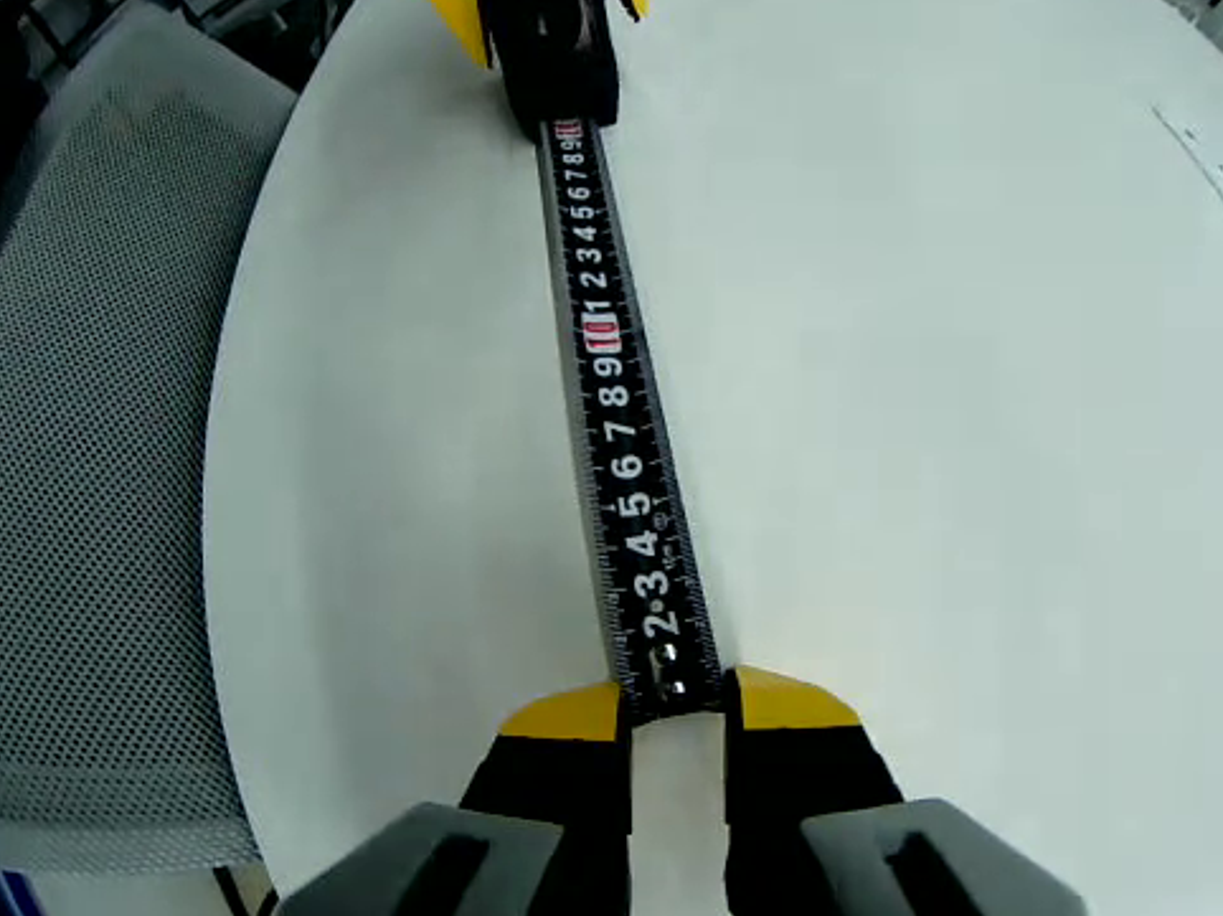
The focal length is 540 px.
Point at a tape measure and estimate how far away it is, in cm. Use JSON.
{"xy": [650, 592], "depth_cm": 12.1}
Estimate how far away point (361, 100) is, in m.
0.223
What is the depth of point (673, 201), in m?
0.176
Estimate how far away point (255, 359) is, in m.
0.165
